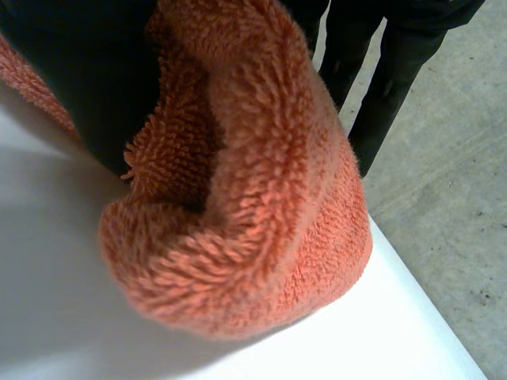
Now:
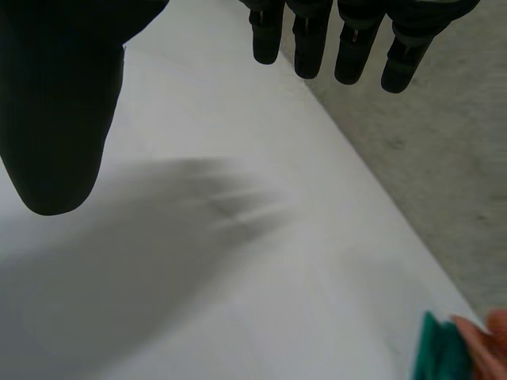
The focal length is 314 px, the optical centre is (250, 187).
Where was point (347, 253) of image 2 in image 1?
out of view
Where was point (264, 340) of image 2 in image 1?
out of view
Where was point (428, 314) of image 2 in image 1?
out of view
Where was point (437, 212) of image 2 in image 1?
out of view
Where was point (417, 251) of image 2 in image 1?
out of view
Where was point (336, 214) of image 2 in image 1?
out of view
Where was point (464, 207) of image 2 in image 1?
out of view
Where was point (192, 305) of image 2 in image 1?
out of view
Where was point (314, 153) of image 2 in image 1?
[419, 333]
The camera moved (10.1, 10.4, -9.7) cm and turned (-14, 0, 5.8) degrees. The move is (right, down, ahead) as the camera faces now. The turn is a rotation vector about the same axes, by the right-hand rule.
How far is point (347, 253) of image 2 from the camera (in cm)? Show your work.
Same point in image 1: out of view, so can't triangulate
Depth ~ 34.1 cm
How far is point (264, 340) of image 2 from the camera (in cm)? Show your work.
Same point in image 1: out of view, so can't triangulate
Depth ~ 19.4 cm
